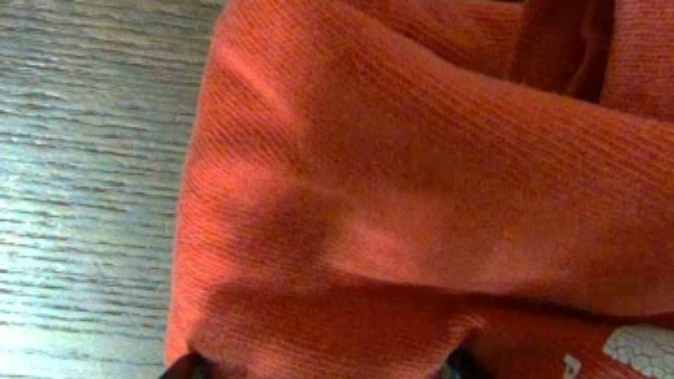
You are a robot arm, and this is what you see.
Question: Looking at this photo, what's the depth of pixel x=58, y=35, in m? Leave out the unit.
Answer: 0.093

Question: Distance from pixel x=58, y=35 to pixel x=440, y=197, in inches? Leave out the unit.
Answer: 2.4

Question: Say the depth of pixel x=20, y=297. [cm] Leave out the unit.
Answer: 11.9

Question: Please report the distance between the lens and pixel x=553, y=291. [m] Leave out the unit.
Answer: 0.084

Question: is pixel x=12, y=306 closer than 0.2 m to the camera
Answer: yes

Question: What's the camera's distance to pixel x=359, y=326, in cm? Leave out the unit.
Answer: 8.8

